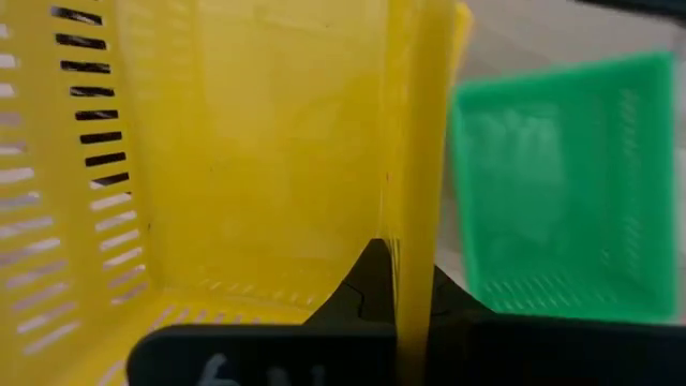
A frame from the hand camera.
Operator: Depth reading at the surface at <576, 219>?
Robot: Approximately 25.1 cm.
Operator: Depth check: is the surface at <619, 184> in front of the surface at <33, 335> from the camera's point of view? True or false?
Robot: False.
Operator: What's the depth of the surface at <28, 282> in this frame?
Robot: Approximately 14.2 cm.
Operator: Estimate depth: the surface at <192, 86>.
Robot: Approximately 18.2 cm.
